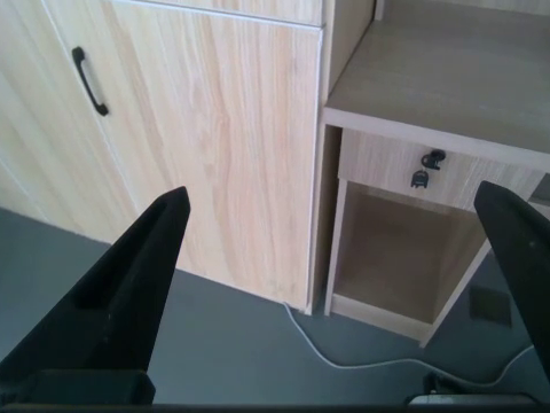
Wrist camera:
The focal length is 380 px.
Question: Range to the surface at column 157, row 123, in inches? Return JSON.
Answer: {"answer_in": 27.7}

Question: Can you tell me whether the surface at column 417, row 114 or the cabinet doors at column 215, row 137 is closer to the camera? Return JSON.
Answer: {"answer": "surface at column 417, row 114"}

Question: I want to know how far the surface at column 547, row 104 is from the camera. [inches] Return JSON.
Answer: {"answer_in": 21.3}

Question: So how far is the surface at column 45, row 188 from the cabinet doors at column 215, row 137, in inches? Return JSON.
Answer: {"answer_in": 27.4}

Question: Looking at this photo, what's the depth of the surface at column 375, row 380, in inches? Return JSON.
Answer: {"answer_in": 37.4}

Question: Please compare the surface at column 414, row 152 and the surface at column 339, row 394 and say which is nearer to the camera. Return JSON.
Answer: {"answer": "surface at column 414, row 152"}

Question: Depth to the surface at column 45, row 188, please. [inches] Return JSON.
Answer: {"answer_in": 43.2}

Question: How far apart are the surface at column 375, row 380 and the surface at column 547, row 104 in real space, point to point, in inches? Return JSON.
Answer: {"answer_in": 29.3}

